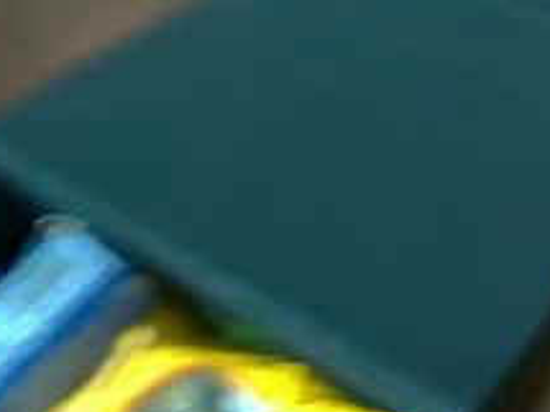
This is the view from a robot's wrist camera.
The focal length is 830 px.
Input: What's the range from the camera to pixel (446, 328) in meters? Number only.
Output: 0.215
Input: is pixel (131, 16) more distant from the lens than pixel (456, 144)
Output: Yes.
Input: What depth would a depth sensor at the camera report for pixel (259, 147) in meters? Number only.
Output: 0.282
Input: What's the distance between pixel (446, 328) and pixel (131, 16) in meters? Number only.
Output: 0.260
Input: What's the length of the vector from pixel (182, 275) to pixel (456, 144) in meters? Number only.
Output: 0.100
